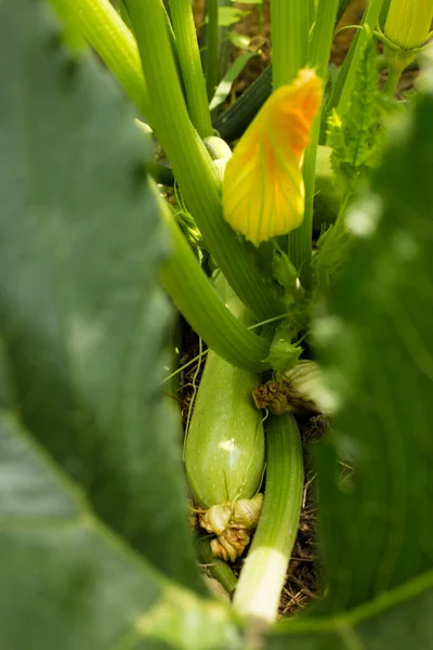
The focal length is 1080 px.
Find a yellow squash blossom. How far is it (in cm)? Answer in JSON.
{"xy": [273, 163], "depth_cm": 58.5}
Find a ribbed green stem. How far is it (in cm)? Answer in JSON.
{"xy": [274, 524], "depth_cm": 65.9}
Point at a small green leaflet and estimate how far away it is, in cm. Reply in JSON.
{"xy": [230, 79], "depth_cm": 94.0}
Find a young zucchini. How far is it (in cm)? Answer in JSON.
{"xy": [225, 451], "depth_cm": 71.0}
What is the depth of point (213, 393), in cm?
74.7
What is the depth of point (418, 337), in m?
0.418
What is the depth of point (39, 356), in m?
0.427
